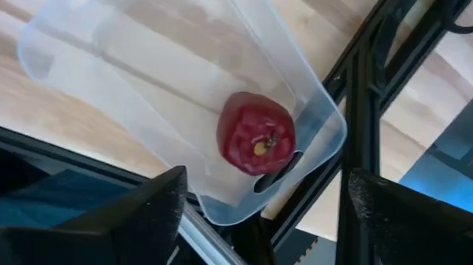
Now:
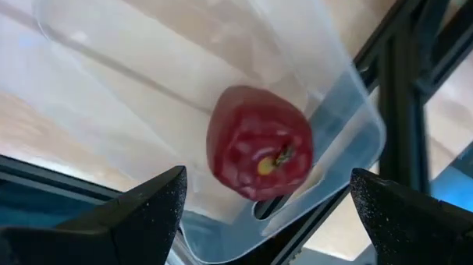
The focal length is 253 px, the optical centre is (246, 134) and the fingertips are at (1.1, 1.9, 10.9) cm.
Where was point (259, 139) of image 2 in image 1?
[254, 129]
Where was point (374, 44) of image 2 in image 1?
[344, 59]
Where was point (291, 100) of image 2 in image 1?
[281, 102]
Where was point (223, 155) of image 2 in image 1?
[229, 141]
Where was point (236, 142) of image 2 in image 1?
[238, 132]
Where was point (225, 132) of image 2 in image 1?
[231, 126]
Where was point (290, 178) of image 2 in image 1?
[277, 158]
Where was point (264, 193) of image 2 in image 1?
[259, 169]
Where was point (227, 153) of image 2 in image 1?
[232, 139]
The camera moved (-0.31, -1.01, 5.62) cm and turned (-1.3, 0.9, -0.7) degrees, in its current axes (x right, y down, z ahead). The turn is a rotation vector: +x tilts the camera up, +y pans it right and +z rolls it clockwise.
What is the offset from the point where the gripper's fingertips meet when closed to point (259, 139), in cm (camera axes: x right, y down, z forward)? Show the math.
Match in image 1: (254, 129)
Lens distortion: small
Without the rotation = (254, 129) rotated by (1.3, -0.9, 0.7) degrees = (250, 123)
Parallax in y = 123 − 139 = -16 px
Pixels from centre = 123 − 134 = -11 px
Depth = (focal length × move down − pixels from centre × move ahead) / parallax = (253 × (-1.01) − (-11) × 5.62) / (-16) = (-255.53 − (-61.82)) / (-16) = -193.71 / (-16) = 12.1 cm
Right of the camera = (x − centre x) × depth / focal length = (259 − 246) × 12.1 / 253 = 0.6 cm
Down from the camera = (y − centre y) × depth / focal length = (139 − 134) × 12.1 / 253 = 0.2 cm
Offset = (right, down, depth) − fingertips = (0.6, 0.2, 12.1) − (1.1, 1.9, 10.9) = (-0.5, -1.7, 1.2) cm
Between the fingers? no
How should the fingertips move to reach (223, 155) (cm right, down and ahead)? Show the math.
Match in image 1: (229, 141)
Lens distortion: small
Without the rotation = (229, 141) rotated by (1.3, -0.9, 0.7) degrees = (225, 135)
Parallax in y = 135 − 155 = -20 px
Pixels from centre = 135 − 134 = 1 px
Depth = (focal length × move down − pixels from centre × move ahead) / parallax = (253 × (-1.01) − 1 × 5.62) / (-20) = (-255.53 − 5.62) / (-20) = -261.15 / (-20) = 13.1 cm
Right of the camera = (x − centre x) × depth / focal length = (223 − 246) × 13.1 / 253 = -1.2 cm
Down from the camera = (y − centre y) × depth / focal length = (155 − 134) × 13.1 / 253 = 1.1 cm
Offset = (right, down, depth) − fingertips = (-1.2, 1.1, 13.1) − (1.1, 1.9, 10.9) = (-2.3, -0.8, 2.2) cm
Between the fingers? no
